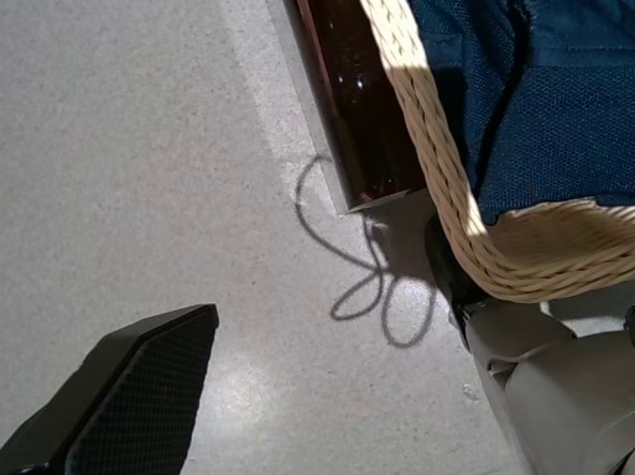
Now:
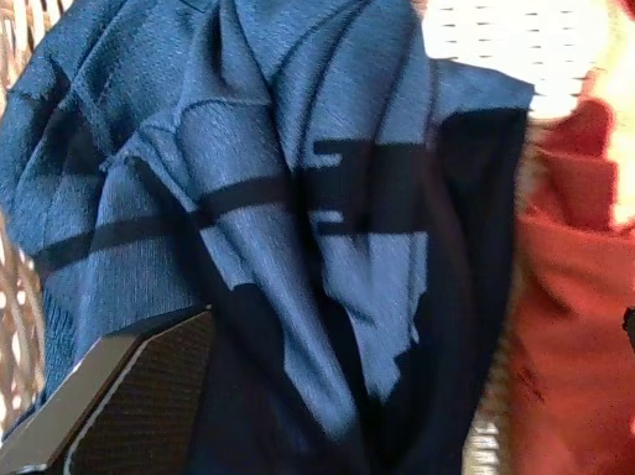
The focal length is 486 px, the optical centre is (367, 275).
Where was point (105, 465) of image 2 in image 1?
on the gripper
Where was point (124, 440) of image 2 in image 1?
on the gripper
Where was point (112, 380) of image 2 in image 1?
on the gripper
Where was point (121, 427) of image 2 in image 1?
on the gripper
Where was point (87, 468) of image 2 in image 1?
on the gripper
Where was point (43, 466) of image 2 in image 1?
on the gripper
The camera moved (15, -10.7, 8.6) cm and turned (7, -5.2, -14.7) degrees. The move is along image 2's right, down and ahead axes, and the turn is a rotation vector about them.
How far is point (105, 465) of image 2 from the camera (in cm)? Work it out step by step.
In image 1: it moves with the camera, so can't triangulate
Estimated depth: about 6.7 cm
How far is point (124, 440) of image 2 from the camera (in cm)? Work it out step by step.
In image 1: it moves with the camera, so can't triangulate
Estimated depth: about 7.2 cm
